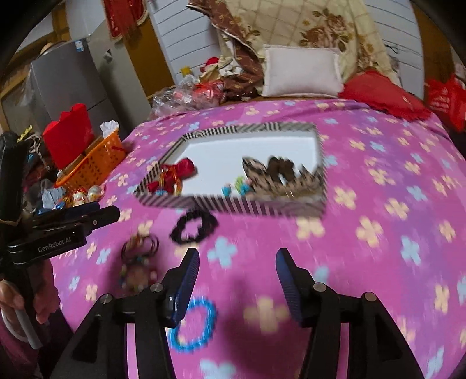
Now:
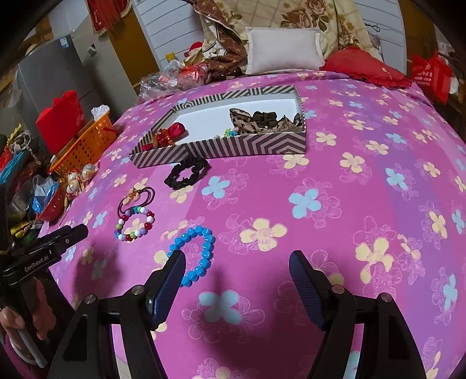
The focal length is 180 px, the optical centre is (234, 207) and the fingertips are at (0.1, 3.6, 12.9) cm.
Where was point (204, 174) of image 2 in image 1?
[210, 232]
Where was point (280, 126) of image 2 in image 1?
[296, 182]
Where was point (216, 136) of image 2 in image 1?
[227, 184]
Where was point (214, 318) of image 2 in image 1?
out of view
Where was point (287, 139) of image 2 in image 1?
[303, 205]
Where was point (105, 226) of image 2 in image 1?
[109, 267]
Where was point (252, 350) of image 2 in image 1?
out of view
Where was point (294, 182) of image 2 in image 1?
[305, 257]
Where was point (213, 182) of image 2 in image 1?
[220, 245]
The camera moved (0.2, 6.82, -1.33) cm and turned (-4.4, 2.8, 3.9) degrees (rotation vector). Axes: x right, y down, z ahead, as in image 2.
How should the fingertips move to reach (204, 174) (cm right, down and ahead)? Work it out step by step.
Same point in image 1: (210, 232)
Lens distortion: small
Corrected for the turn = (210, 232) rotated by (4.4, -2.8, -3.9) degrees = (203, 220)
Parallax in y = 220 − 174 = 46 px
Pixels from centre = 220 − 207 = 13 px
Depth = (focal length × move down − pixels from centre × move ahead) / parallax = (180 × 6.82 − 13 × (-1.33)) / 46 = (1227.6 − (-17.29)) / 46 = 1244.89 / 46 = 27.1 cm
Right of the camera ≈ -4.7 cm
Down from the camera ≈ -5.1 cm
From the fingertips = (right, down, depth) − fingertips = (-4.7, -5.1, 27.1) − (0.1, 3.6, 12.9) = (-4.8, -8.7, 14.2) cm
If I closed now, would that point be between the fingertips? no
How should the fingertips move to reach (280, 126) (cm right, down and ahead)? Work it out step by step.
Same point in image 1: (296, 182)
Lens distortion: too large to triangulate
Depth ≈ 24.8 cm
Right of the camera ≈ 6.9 cm
Down from the camera ≈ -12.3 cm
From the fingertips = (right, down, depth) − fingertips = (6.9, -12.3, 24.8) − (0.1, 3.6, 12.9) = (6.8, -15.9, 11.9) cm
If I closed now, would that point be between the fingertips? no
